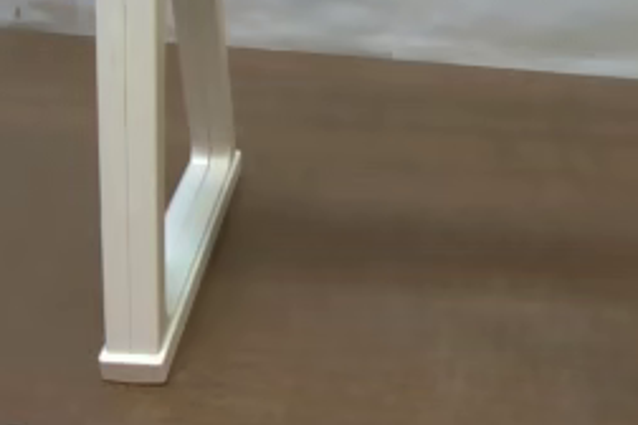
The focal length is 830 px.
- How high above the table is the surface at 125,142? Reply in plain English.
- It's 0.096 m up.
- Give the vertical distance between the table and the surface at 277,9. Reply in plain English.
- It's 0.031 m up.
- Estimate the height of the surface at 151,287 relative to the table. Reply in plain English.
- Its height is 0.038 m.
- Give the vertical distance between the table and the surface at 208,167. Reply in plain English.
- It's 0.016 m up.
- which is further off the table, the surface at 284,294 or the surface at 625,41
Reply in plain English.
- The surface at 625,41 is higher.
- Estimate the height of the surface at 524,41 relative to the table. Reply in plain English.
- It's 0.023 m up.
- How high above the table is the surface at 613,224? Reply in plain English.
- It's 0.000 m up.
